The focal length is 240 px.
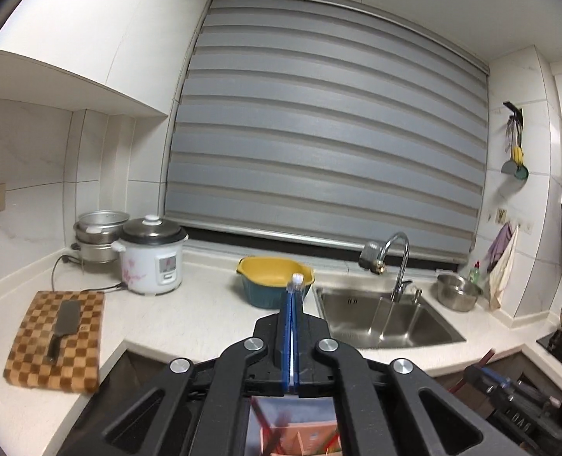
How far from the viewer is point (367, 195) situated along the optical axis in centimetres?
102.4

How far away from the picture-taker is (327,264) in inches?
43.45

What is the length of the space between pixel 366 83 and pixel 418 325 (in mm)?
1154

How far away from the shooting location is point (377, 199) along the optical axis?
1.03 m

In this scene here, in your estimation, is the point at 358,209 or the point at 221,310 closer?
the point at 221,310

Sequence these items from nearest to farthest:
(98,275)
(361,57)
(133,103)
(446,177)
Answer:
(133,103)
(98,275)
(361,57)
(446,177)

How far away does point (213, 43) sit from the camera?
0.87 metres

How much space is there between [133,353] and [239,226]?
2.284 ft

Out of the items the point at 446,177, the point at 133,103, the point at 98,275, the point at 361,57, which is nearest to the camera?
the point at 133,103

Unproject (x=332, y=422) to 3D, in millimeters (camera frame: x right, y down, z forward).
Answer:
(78, 310, 282)

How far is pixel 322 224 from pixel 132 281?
2.627 ft

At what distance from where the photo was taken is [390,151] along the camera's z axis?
980mm

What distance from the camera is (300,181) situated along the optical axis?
101.4 cm

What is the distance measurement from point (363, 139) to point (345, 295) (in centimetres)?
69.6

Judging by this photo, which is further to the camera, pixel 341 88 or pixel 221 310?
pixel 341 88

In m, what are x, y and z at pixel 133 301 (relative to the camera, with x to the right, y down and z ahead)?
(-0.491, 0.237, 0.654)

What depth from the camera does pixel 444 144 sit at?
96.1 centimetres

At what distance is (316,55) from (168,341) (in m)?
1.23

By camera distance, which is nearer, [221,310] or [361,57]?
[221,310]

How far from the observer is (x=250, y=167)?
3.286ft

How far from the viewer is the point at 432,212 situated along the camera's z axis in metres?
1.04

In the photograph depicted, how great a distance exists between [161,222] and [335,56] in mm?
1028

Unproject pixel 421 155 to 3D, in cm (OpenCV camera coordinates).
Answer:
(67.3, -35.8, 97.8)
